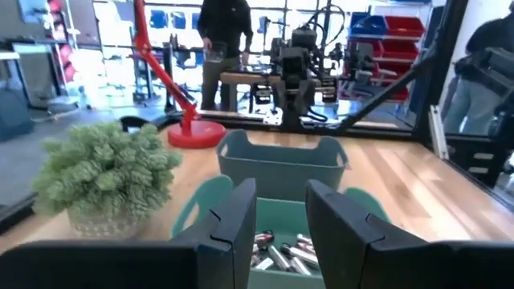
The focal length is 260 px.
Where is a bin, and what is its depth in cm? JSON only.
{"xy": [281, 167], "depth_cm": 38.3}
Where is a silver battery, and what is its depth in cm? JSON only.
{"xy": [297, 264], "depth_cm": 28.0}
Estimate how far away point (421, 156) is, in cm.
65.9
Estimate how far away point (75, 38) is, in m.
3.536
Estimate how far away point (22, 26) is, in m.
2.942
